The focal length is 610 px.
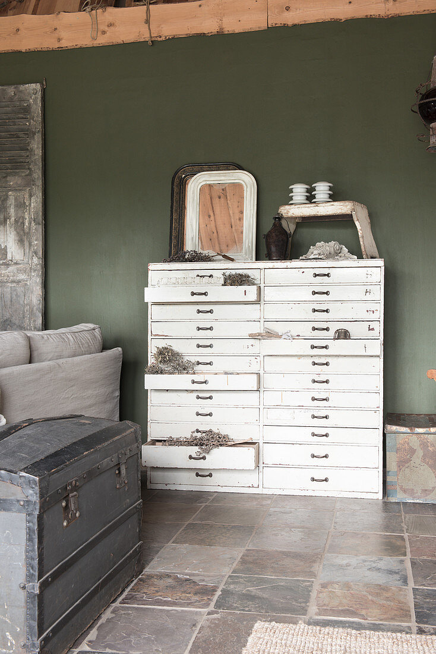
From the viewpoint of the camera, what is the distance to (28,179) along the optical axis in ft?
15.7

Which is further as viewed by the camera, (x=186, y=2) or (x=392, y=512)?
(x=186, y=2)

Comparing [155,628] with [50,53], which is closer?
[155,628]

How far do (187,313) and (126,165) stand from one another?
4.77 feet

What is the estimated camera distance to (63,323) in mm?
4809

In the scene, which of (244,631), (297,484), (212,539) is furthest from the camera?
(297,484)

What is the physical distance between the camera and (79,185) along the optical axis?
4793 millimetres

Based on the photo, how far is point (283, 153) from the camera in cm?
446

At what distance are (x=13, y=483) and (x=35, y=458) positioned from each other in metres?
0.13

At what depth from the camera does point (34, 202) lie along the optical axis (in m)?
4.76

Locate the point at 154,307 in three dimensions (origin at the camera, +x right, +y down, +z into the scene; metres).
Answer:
(-0.42, -0.13, 4.06)

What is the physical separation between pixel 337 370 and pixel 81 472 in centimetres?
213

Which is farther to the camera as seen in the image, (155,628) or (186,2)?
(186,2)

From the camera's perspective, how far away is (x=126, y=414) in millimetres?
4727

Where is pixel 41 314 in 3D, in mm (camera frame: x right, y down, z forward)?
(-1372, -99, 4770)

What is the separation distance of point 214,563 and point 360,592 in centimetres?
67

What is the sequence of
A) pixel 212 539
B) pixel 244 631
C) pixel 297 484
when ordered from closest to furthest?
pixel 244 631
pixel 212 539
pixel 297 484

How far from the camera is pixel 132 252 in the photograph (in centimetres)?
472

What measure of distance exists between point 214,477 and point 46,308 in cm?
195

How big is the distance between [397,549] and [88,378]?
6.92 feet

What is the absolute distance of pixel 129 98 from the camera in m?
4.71

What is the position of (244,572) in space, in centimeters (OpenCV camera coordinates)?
(12, 107, 269)

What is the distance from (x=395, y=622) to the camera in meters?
2.22
